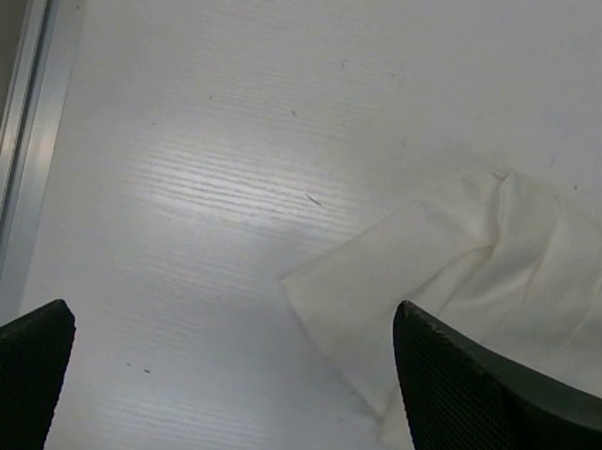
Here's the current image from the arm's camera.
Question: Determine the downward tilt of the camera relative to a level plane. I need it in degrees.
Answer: 88

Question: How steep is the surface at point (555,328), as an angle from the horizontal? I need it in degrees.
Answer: 0

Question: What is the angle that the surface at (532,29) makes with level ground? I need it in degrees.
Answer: 0

